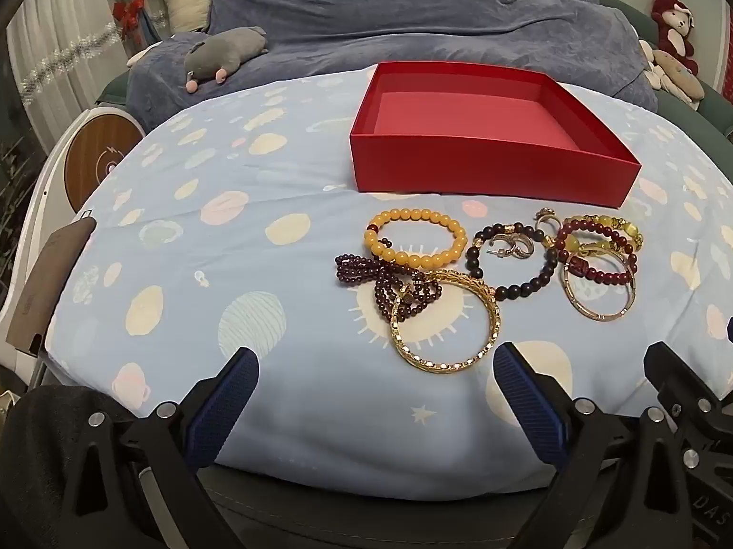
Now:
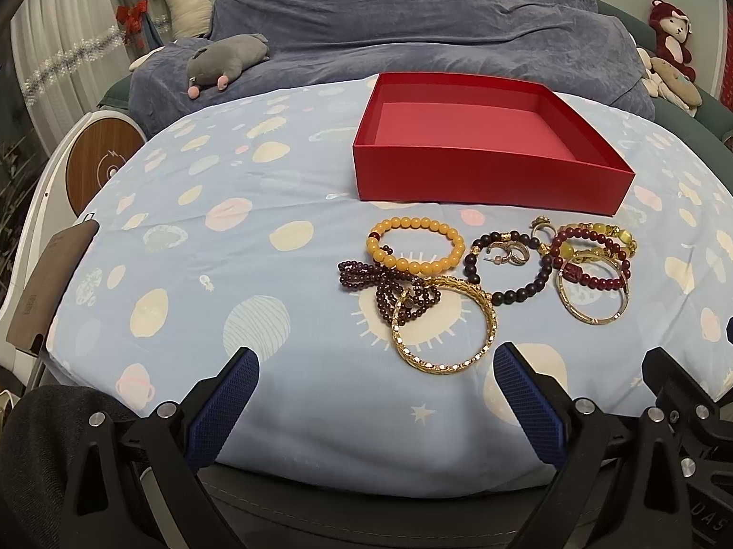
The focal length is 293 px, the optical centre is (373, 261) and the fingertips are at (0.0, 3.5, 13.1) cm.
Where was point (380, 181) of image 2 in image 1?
[379, 172]
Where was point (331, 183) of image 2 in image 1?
[328, 174]
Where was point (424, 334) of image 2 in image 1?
[424, 330]
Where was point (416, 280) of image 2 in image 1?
[416, 274]
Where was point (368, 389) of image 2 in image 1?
[367, 388]
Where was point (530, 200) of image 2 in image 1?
[533, 191]
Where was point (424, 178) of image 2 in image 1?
[424, 169]
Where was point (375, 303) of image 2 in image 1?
[374, 298]
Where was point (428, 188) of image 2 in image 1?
[428, 179]
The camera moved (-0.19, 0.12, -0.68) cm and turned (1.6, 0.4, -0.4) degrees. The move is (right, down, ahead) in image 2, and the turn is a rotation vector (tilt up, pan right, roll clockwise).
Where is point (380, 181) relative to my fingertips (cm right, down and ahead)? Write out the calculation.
Match in image 1: (379, 172)
Lens distortion: small
With the camera's turn undone = (379, 172) rotated by (-1.6, -0.4, 0.4) degrees = (378, 181)
Disparity in x = 378 - 380 = -2 px, too small to triangulate
Depth by eye ≈ 21.7 cm
Right of the camera ≈ 0.5 cm
Down from the camera ≈ -6.1 cm
From the fingertips = (right, down, depth) - fingertips = (0.5, -6.1, 21.7) - (0.0, 3.5, 13.1) = (0.5, -9.6, 8.6) cm
Between the fingers? no
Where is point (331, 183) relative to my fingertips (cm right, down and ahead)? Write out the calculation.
Match in image 1: (328, 174)
Lens distortion: small
With the camera's turn undone = (328, 174) rotated by (-1.6, -0.4, 0.4) degrees = (327, 182)
Disparity in x = 327 - 331 = -4 px, too small to triangulate
Depth by eye ≈ 25.5 cm
Right of the camera ≈ -3.9 cm
Down from the camera ≈ -7.0 cm
From the fingertips = (right, down, depth) - fingertips = (-3.9, -7.0, 25.5) - (0.0, 3.5, 13.1) = (-3.9, -10.5, 12.4) cm
Between the fingers? no
